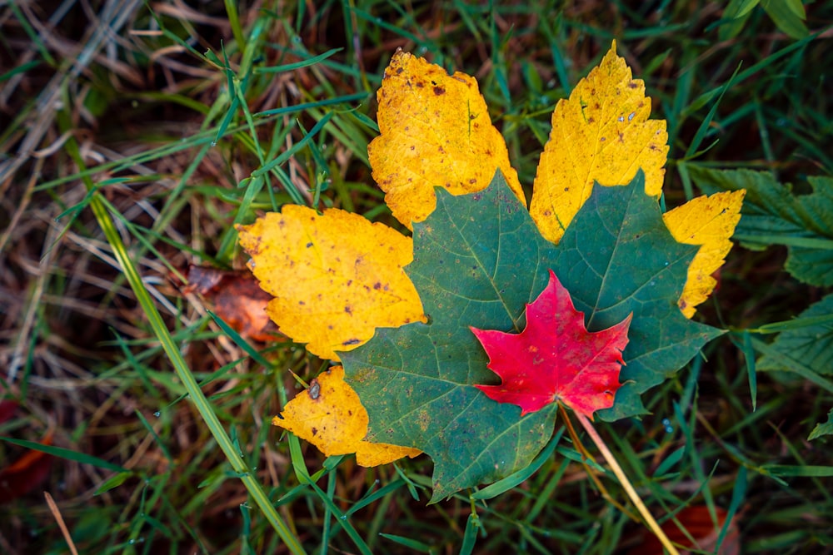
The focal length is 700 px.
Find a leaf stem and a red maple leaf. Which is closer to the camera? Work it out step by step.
Leaf stem: pixel (589, 468), depth: about 27.6 cm
Red maple leaf: pixel (556, 358), depth: about 21.1 cm
Compare the depths: 21.1 < 27.6
Closer to the camera: red maple leaf
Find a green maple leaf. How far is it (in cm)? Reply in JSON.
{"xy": [496, 295], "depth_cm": 21.2}
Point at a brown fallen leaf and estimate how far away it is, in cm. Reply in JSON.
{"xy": [235, 300], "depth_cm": 27.1}
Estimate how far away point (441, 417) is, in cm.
21.0
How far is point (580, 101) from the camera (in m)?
0.21
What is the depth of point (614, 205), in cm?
20.8
